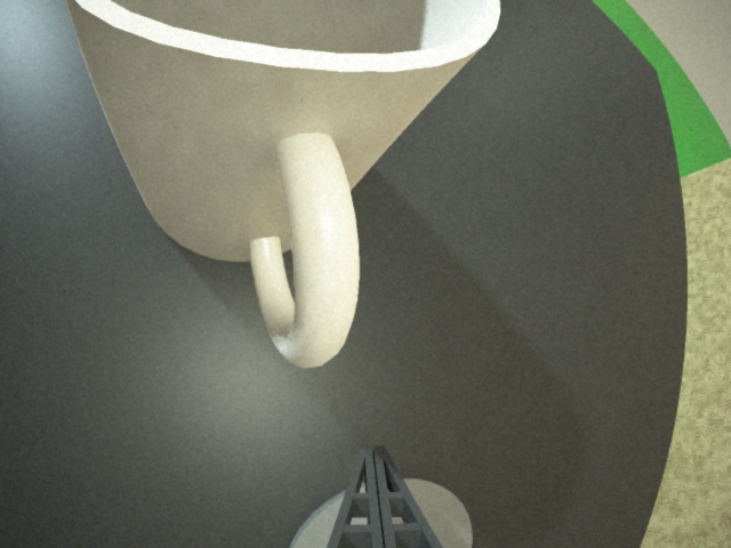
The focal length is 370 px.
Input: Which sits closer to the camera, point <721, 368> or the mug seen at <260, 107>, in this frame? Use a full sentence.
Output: Looking at point <721, 368> and the mug seen at <260, 107>, the camera sits closer to the mug seen at <260, 107>.
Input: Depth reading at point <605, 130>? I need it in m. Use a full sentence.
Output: In camera coordinates, point <605, 130> has a depth of 0.252 metres.
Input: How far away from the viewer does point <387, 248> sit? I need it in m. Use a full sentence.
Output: The range from the camera to point <387, 248> is 0.156 metres.
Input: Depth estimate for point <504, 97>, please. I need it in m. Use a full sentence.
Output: The z-distance from the camera to point <504, 97> is 0.206 metres.
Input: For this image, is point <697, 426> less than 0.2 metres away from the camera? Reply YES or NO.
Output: NO
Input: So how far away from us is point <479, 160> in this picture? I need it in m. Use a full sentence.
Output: Measured from the camera, point <479, 160> is 0.185 metres away.
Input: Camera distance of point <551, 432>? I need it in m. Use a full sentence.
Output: In this image, the depth of point <551, 432> is roughly 0.172 metres.
